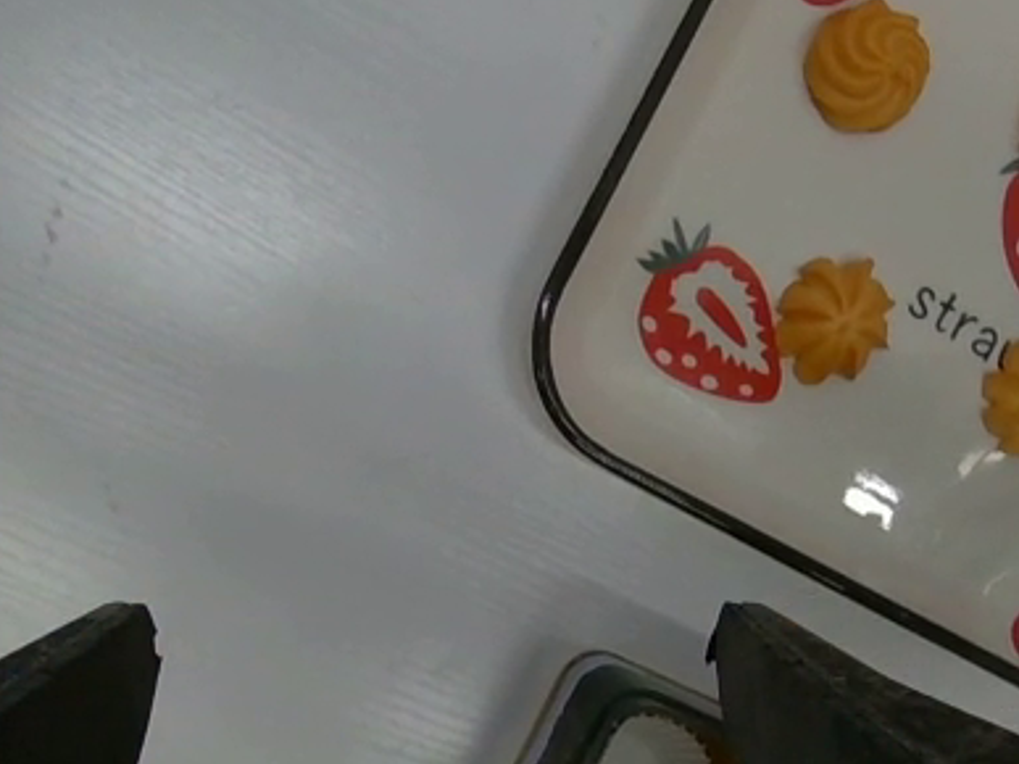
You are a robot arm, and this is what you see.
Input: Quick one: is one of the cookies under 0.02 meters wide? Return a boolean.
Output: false
